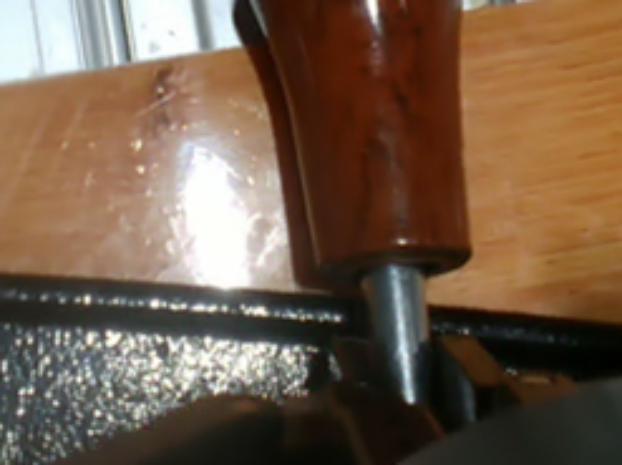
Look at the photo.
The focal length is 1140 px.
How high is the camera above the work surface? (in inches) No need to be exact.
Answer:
The lens's height over the work surface is 10 in.
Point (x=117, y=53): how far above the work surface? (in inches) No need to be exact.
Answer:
Relative to the work surface, the height of point (x=117, y=53) is 0 in.
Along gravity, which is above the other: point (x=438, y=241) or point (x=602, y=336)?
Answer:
Of point (x=438, y=241) and point (x=602, y=336), point (x=438, y=241) is higher.
